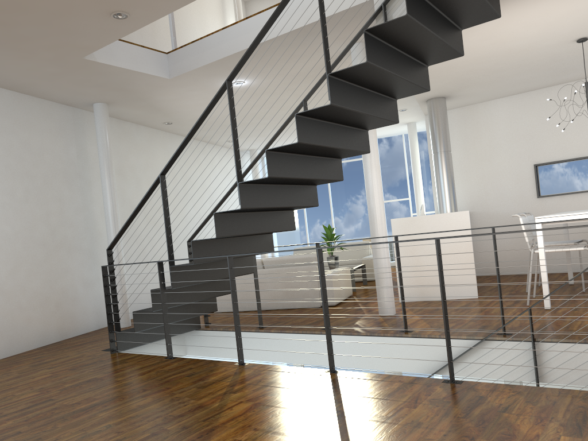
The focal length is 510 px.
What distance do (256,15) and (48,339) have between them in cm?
353

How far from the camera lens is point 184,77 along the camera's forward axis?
4895mm

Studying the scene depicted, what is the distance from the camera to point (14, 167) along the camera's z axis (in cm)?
468

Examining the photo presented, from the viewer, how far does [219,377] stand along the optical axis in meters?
3.02

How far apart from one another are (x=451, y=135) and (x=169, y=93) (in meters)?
3.64

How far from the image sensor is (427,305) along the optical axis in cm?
478

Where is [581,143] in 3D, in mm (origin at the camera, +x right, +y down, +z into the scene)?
(3297, -1032, 5840)

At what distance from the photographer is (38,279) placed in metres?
4.81

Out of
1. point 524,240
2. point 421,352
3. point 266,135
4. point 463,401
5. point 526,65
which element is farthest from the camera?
point 266,135

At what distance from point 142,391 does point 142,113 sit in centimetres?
402

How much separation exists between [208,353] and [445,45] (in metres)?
3.35

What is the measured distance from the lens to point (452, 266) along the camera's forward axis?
4.95 metres

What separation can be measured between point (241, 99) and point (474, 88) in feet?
8.64

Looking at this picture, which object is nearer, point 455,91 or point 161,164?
point 455,91

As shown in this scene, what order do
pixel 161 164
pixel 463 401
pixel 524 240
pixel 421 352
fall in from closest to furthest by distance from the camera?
pixel 463 401 → pixel 421 352 → pixel 524 240 → pixel 161 164

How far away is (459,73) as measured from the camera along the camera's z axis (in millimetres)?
5011

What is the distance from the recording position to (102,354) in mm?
4109

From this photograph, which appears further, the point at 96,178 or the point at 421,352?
the point at 96,178

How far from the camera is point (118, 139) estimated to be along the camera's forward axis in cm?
612

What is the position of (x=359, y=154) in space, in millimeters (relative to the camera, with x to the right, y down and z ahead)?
(474, -579, 3702)

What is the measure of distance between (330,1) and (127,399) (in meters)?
3.08

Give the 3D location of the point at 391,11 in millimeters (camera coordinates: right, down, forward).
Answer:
(682, -1550, 3544)

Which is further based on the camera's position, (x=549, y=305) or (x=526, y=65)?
(x=526, y=65)
